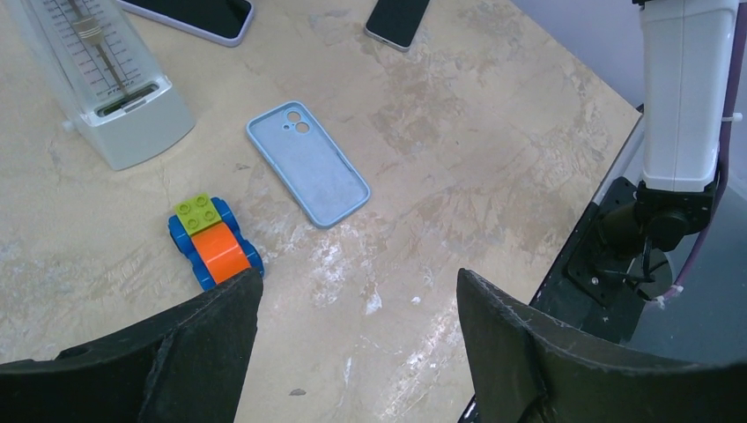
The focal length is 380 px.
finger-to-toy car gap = 245mm
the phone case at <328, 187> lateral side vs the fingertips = left
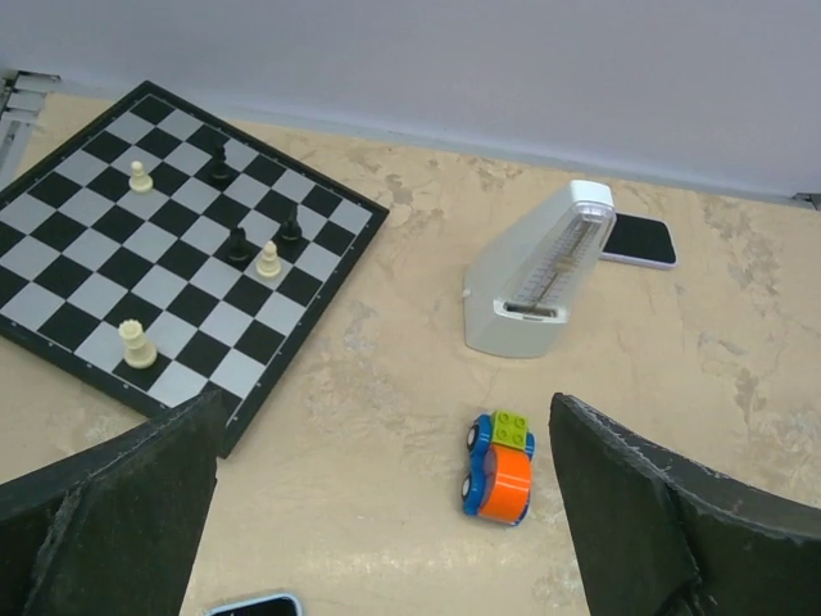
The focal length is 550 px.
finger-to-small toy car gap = 344mm
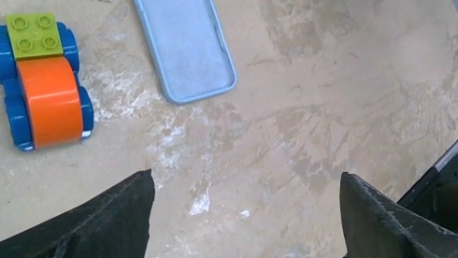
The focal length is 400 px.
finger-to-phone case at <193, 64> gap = 259mm
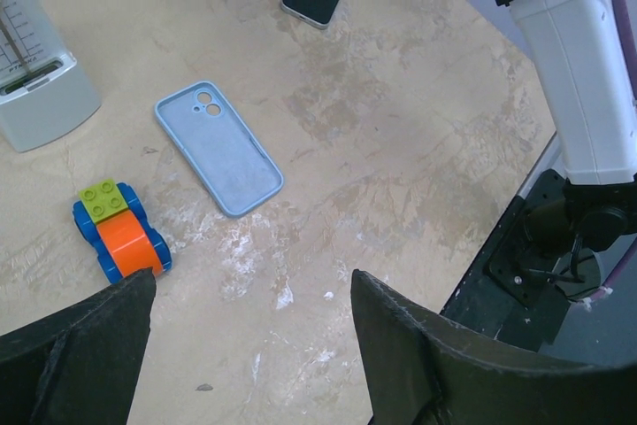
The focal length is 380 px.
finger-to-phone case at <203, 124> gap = 300mm
